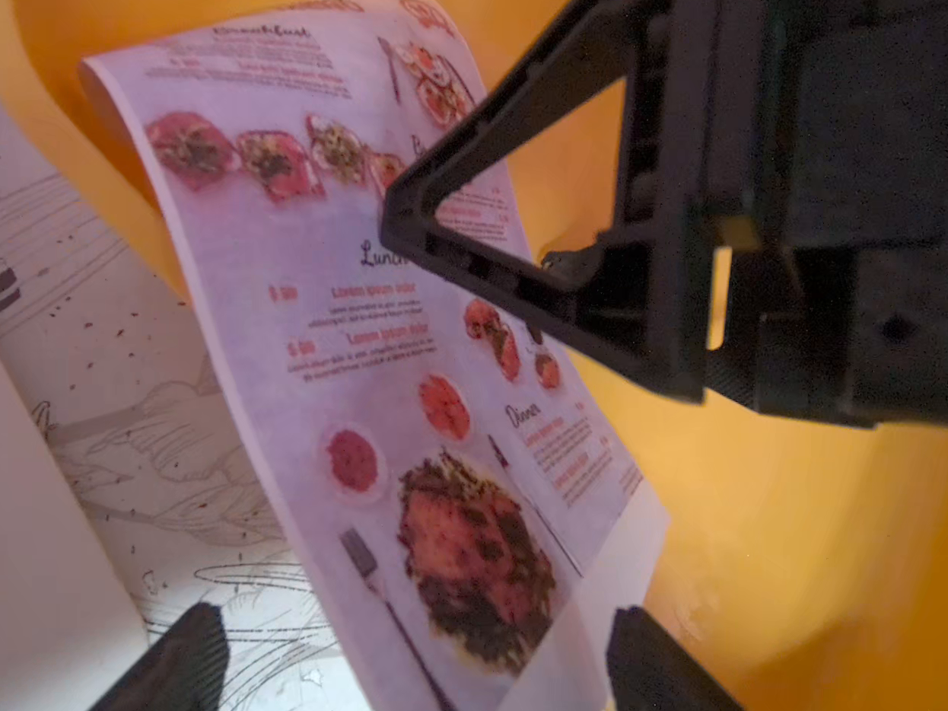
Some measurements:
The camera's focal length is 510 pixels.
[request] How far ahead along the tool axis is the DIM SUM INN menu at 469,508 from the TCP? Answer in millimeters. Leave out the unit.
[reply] 23
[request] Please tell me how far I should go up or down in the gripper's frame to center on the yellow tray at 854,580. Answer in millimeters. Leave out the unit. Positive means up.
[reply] -82
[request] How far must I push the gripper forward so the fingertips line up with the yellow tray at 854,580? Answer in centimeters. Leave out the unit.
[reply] 7.9
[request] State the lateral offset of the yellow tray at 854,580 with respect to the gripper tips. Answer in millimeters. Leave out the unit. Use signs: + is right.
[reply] 172
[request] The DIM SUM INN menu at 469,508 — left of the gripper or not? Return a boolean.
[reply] false
